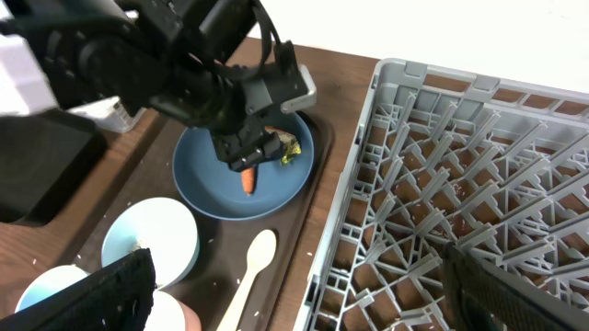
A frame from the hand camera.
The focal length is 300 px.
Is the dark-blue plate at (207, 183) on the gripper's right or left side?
left

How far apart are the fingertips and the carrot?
13.5 in

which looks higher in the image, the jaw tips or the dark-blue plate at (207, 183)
the dark-blue plate at (207, 183)

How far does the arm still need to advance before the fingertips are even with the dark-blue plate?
12.8 in

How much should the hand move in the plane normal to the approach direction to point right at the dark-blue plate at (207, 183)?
left 5.1 in, then down 5.6 in

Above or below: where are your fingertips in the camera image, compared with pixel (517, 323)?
above

